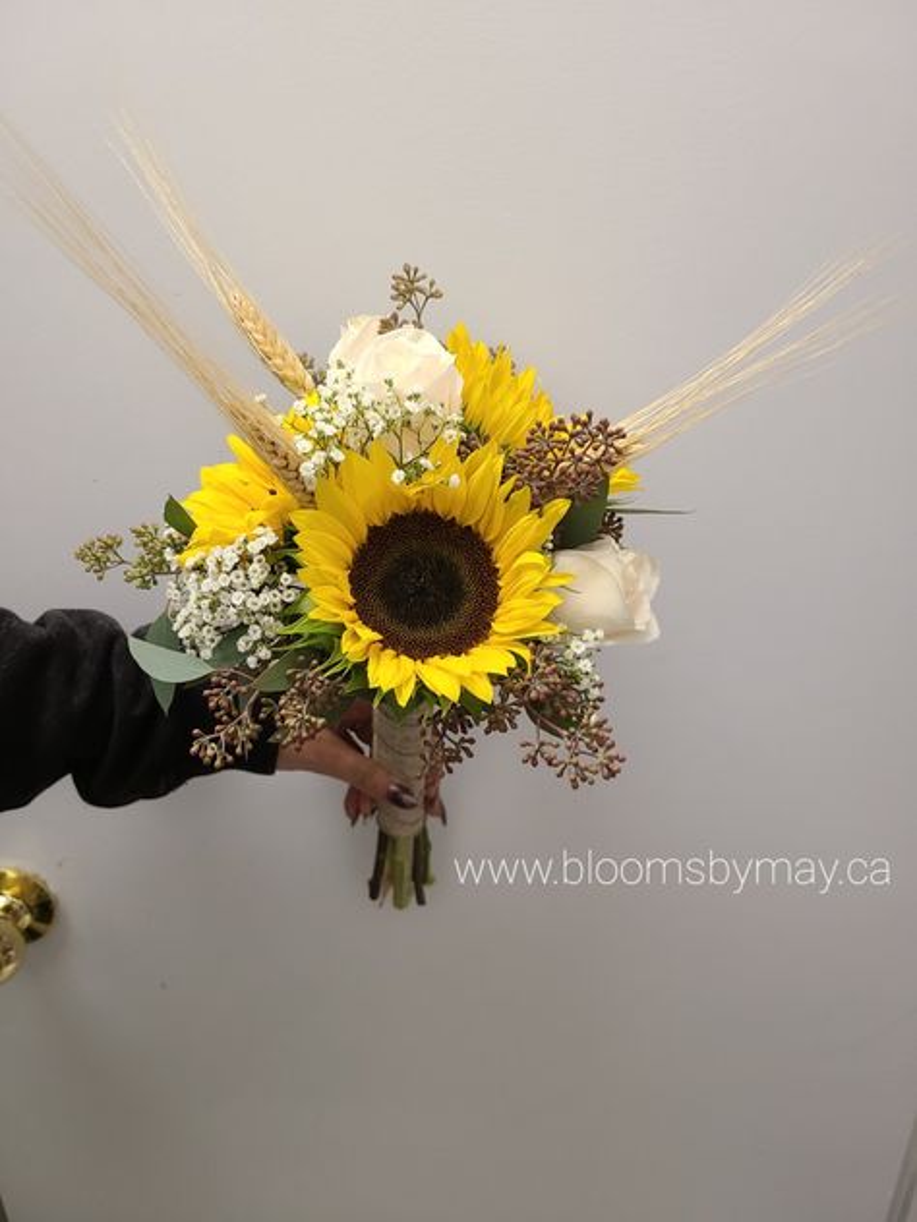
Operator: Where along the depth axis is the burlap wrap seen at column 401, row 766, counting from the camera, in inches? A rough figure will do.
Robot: 35 in.
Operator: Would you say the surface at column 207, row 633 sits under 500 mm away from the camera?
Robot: no
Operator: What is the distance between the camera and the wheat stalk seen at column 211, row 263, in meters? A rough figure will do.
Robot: It's about 0.76 m away.
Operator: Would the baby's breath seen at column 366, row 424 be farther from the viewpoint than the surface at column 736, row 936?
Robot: no
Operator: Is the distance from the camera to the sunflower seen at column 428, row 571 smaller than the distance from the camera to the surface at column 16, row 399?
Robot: yes
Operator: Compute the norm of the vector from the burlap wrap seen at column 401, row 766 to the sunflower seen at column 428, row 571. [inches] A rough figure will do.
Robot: Just about 7 in.
